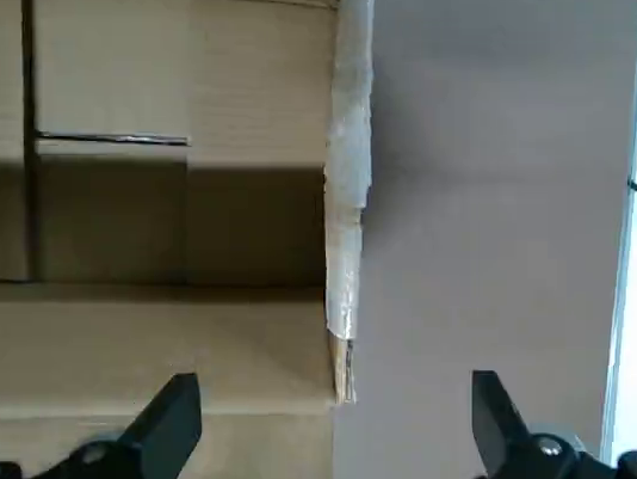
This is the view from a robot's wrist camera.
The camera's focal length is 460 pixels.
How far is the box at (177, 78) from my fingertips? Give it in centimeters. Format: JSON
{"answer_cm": 27.8}
